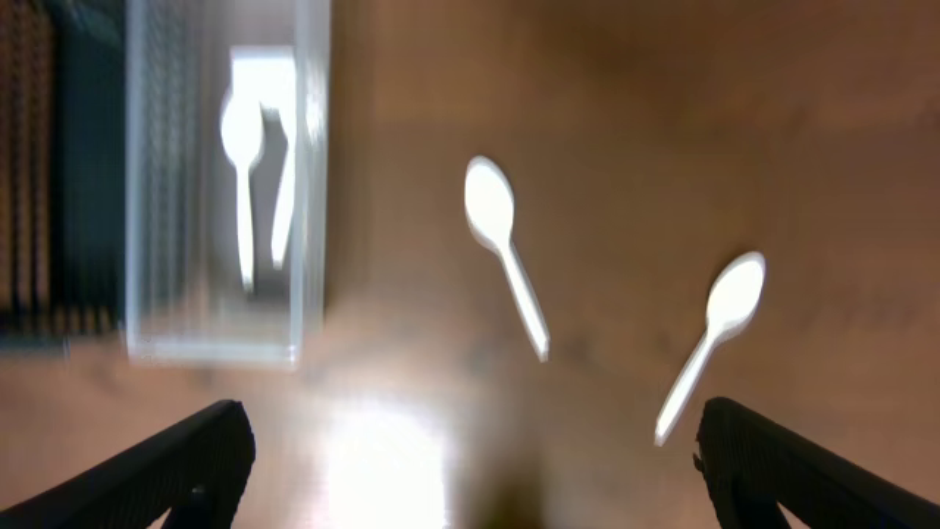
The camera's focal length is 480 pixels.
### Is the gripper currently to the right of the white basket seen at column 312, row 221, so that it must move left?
Yes

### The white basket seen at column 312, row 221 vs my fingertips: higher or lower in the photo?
Higher

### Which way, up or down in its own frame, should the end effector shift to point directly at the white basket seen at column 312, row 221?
Down

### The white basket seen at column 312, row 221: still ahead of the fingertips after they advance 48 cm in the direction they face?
No

